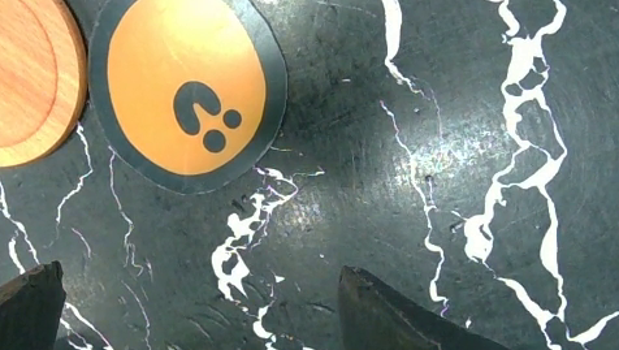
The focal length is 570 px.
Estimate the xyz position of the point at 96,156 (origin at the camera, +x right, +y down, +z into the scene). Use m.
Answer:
(-0.094, -0.008, 0.240)

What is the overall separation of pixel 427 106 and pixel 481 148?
0.090 ft

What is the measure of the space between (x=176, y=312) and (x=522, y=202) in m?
0.158

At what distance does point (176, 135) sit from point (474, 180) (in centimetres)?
12.3

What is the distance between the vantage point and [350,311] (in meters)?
0.134

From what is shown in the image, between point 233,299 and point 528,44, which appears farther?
point 233,299

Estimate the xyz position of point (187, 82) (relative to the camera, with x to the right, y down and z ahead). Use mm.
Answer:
(-50, -38, 229)

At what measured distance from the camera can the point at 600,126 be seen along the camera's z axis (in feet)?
0.752

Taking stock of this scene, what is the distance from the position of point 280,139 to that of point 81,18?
96mm

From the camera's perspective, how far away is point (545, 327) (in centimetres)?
25.4

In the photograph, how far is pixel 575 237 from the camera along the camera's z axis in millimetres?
242

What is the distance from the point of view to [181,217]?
9.72 inches

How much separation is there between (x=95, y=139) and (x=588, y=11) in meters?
0.196

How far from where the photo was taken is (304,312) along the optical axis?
0.844 feet

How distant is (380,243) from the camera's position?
246 millimetres

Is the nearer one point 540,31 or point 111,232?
point 540,31

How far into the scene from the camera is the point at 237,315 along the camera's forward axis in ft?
0.852

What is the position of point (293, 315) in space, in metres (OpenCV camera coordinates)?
(-0.008, 0.065, 0.258)

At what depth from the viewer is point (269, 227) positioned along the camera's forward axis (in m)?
0.246

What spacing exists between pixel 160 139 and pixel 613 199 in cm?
18.2

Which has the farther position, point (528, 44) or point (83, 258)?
point (83, 258)
